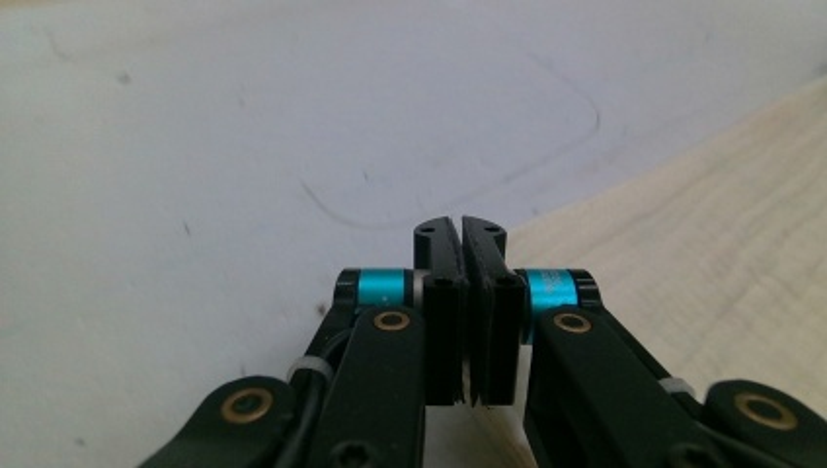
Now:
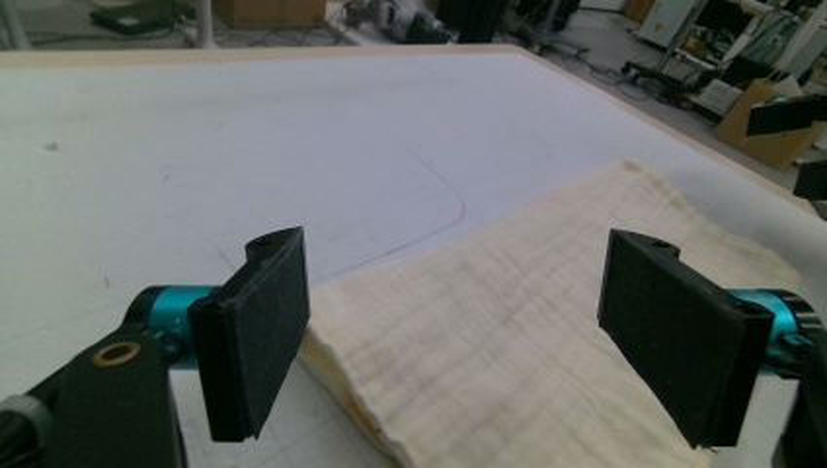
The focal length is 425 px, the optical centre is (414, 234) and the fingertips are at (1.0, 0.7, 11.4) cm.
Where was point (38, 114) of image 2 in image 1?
[108, 44]
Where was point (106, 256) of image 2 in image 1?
[184, 200]
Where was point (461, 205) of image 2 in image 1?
[594, 113]
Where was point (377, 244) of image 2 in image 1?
[492, 169]
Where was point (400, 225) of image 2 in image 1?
[519, 143]
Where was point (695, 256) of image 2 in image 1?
out of view
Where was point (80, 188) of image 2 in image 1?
[153, 123]
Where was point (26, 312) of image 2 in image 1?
[110, 266]
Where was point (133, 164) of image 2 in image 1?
[205, 92]
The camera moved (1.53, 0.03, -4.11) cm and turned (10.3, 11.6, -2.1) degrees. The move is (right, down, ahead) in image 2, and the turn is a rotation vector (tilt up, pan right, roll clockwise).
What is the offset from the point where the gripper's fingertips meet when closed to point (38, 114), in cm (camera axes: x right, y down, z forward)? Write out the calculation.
In image 1: (108, 44)
Lens distortion: small
Corrected for the turn = (108, 44) rotated by (-10.3, -11.6, 2.1) degrees = (-10, 91)
Parallax in x = -10 - 38 = -48 px
Pixels from centre = -10 - 414 = -424 px
Depth = (focal length * move right - pixels from centre * move ahead) / parallax = (425 * 1.53 - (-424) * (-4.11)) / (-48) = (650.25 - 1742.64) / (-48) = -1092.39 / (-48) = 22.8 cm
Right of the camera ~ -20.4 cm
Down from the camera ~ -6.5 cm
Offset = (right, down, depth) - fingertips = (-20.4, -6.5, 22.8) - (1.0, 0.7, 11.4) = (-21.4, -7.2, 11.4) cm
Between the fingers? no
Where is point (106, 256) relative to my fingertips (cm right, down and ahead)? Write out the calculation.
In image 1: (184, 200)
Lens distortion: small
Corrected for the turn = (184, 200) rotated by (-10.3, -11.6, 2.1) degrees = (57, 266)
Parallax in x = 57 - 106 = -49 px
Pixels from centre = 57 - 414 = -357 px
Depth = (focal length * move right - pixels from centre * move ahead) / parallax = (425 * 1.53 - (-357) * (-4.11)) / (-49) = (650.25 - 1467.27) / (-49) = -817.02 / (-49) = 16.7 cm
Right of the camera = (x - centre x) * depth / focal length = (106 - 414) * 16.7 / 425 = -12.1 cm
Down from the camera = (y - centre y) * depth / focal length = (256 - 234) * 16.7 / 425 = 0.9 cm
Offset = (right, down, depth) - fingertips = (-12.1, 0.9, 16.7) - (1.0, 0.7, 11.4) = (-13.1, 0.2, 5.3) cm
Between the fingers? no
